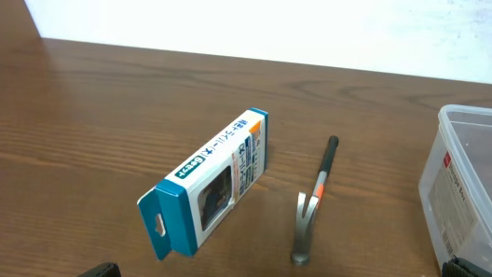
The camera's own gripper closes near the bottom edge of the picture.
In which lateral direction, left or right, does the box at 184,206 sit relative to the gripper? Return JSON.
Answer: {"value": "left"}
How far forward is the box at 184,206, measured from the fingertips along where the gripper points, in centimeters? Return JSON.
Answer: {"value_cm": 12}
